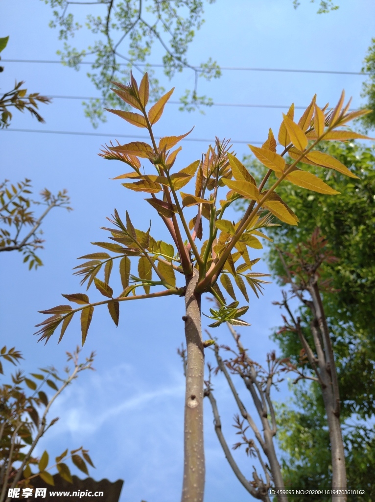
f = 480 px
<question>Which is nearer in depth, the branch at (237, 398) or the small green leaf at (85, 321)?</question>
<answer>The small green leaf.</answer>
